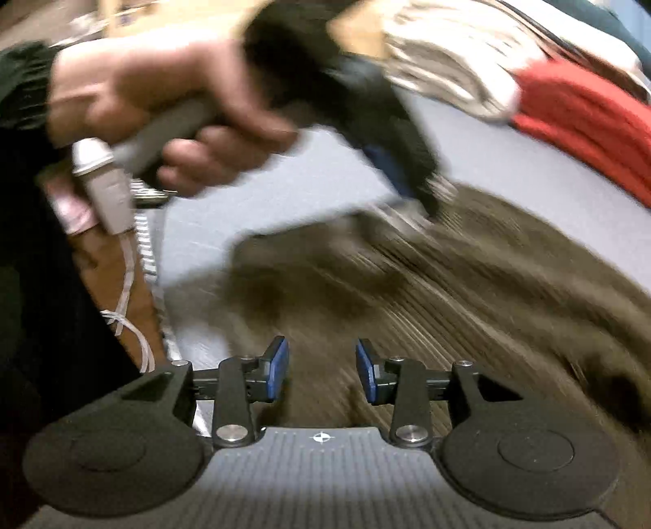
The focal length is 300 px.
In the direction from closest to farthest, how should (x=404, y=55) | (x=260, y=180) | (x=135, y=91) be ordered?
1. (x=135, y=91)
2. (x=260, y=180)
3. (x=404, y=55)

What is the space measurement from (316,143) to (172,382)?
0.596 metres

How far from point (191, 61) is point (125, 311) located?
1254 millimetres

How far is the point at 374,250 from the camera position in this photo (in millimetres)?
322

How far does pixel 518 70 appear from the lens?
2.179 feet

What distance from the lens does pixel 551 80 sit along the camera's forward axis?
561 mm

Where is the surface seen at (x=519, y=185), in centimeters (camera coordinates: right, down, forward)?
(36.4, -17.6, 48.5)

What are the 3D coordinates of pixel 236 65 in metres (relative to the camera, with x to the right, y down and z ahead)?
(-0.050, -0.115, 0.132)

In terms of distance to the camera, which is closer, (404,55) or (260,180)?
(260,180)

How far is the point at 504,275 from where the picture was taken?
299 millimetres

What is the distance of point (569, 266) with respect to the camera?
313mm

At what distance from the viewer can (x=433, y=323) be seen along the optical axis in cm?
25.4

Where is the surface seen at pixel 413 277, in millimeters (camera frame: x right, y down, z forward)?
(84, -1, 294)

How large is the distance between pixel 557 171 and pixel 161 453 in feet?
2.799

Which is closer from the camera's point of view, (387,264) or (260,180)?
(387,264)

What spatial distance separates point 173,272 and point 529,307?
1.240 ft

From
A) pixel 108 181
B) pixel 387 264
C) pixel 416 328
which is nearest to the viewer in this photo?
pixel 416 328

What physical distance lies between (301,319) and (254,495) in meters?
0.216

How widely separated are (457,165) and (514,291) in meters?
0.347

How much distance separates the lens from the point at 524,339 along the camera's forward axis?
239 mm

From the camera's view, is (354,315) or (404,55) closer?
(354,315)

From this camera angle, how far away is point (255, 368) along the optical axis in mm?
96

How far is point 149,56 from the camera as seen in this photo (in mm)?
118
